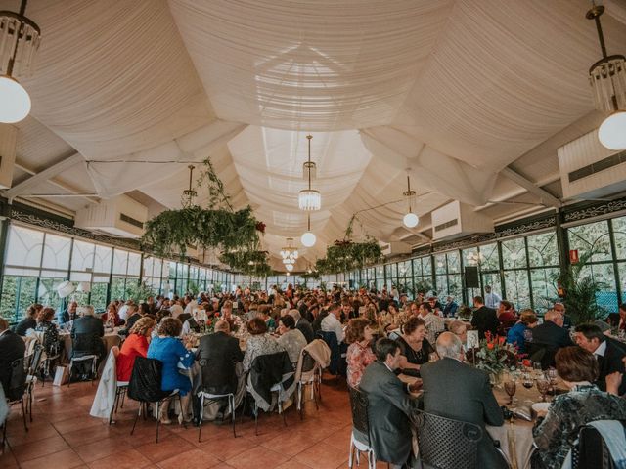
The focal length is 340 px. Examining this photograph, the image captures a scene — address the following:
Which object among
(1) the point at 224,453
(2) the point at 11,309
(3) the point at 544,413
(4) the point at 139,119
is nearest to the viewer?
(3) the point at 544,413

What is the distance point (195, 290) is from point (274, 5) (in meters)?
13.0

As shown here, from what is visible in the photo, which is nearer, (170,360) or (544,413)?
(544,413)

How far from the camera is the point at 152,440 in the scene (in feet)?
11.5

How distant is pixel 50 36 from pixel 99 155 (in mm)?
2238

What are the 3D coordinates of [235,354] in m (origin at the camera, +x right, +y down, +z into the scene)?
(-0.84, 1.30, 3.68)

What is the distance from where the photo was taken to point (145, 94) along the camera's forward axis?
4.35m

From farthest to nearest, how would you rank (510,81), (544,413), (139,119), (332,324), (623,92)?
(332,324), (139,119), (510,81), (623,92), (544,413)

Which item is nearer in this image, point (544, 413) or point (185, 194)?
point (544, 413)

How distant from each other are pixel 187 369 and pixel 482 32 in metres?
4.86

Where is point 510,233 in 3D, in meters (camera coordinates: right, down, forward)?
(5.29, -0.04, 9.09)

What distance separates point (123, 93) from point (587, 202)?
8.28m

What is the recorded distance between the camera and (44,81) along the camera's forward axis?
3.52m

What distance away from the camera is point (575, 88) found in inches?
144

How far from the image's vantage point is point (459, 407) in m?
2.02

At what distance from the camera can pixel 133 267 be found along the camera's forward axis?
12.3 metres

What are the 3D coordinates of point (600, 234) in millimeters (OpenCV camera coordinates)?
(5676, -10, 6699)

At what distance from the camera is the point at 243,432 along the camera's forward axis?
147 inches

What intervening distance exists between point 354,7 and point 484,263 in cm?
921

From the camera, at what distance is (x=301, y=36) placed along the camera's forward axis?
3.54 meters

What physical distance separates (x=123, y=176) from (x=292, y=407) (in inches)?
178

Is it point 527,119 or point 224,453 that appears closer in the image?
point 224,453

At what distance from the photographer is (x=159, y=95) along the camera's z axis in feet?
14.9
